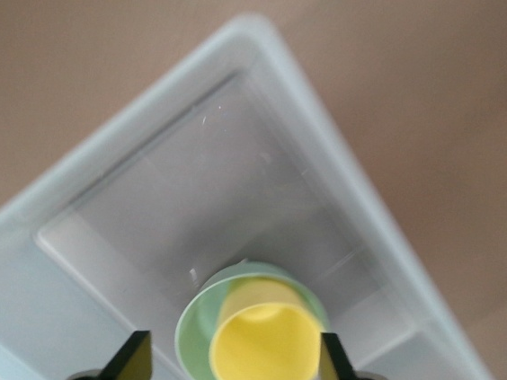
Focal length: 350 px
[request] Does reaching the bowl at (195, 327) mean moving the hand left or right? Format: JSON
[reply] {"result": "left"}
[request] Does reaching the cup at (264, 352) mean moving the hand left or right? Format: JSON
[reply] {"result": "right"}
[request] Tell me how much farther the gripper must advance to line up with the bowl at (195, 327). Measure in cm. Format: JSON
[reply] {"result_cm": 10.4}
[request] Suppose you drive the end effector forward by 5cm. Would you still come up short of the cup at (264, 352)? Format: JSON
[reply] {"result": true}
